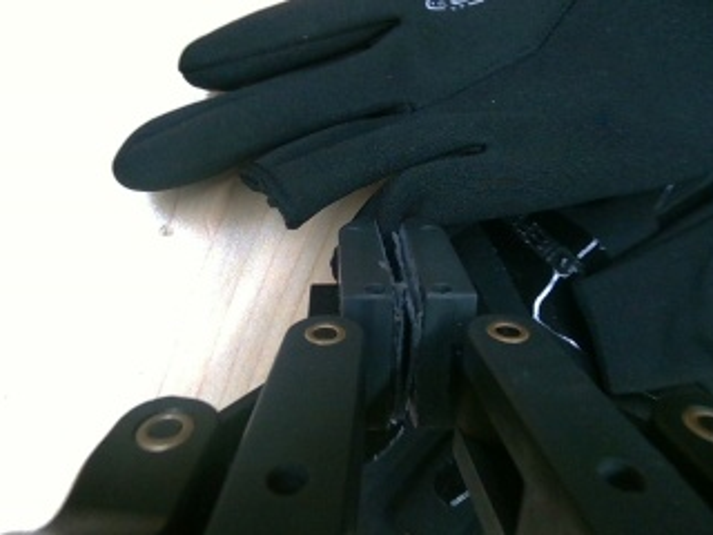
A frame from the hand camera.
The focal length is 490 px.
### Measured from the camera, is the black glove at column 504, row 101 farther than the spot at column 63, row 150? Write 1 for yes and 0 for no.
0

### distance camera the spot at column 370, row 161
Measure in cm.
It's about 11.8 centimetres away.

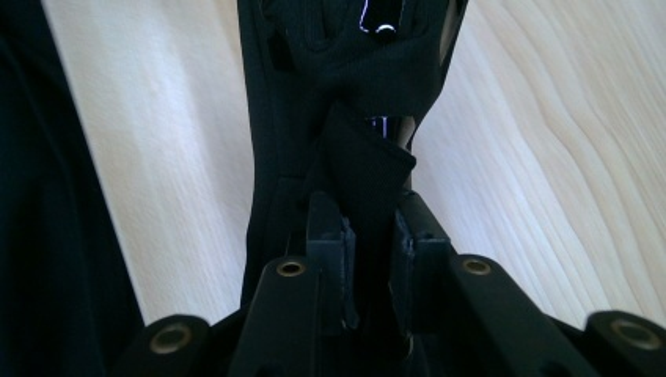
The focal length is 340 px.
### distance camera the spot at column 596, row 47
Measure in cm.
It's about 19.0 centimetres away.

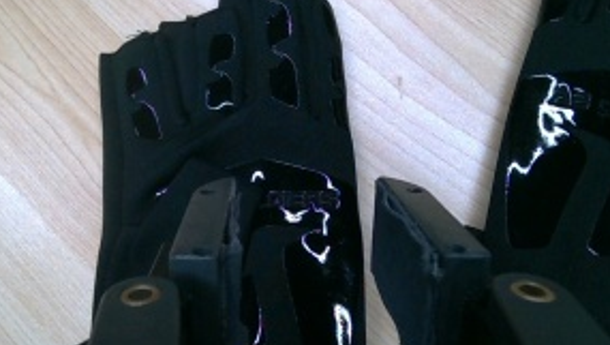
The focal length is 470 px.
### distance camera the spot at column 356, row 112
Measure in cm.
It's about 19.2 centimetres away.

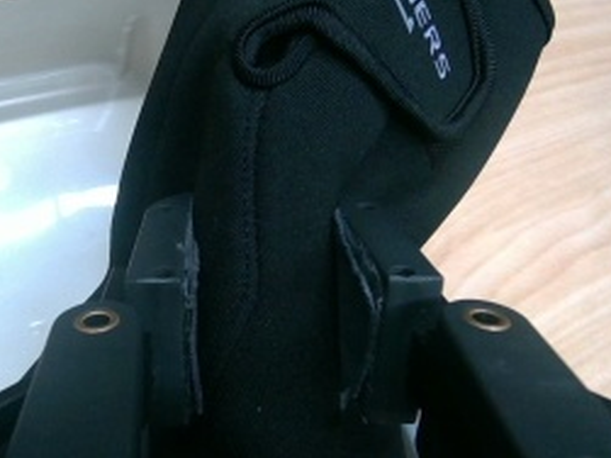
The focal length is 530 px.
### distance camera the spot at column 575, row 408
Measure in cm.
It's about 6.1 centimetres away.

